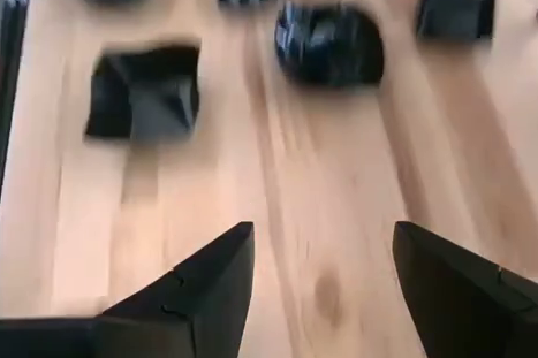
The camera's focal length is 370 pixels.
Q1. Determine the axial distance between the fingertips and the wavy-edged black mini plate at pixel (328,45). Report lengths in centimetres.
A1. 20.6 cm

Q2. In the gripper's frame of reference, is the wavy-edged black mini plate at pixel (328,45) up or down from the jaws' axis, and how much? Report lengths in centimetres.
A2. up by 4.6 cm

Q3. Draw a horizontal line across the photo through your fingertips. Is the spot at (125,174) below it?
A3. no

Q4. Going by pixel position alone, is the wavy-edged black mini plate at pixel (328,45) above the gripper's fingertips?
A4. yes

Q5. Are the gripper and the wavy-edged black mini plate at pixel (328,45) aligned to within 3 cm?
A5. no

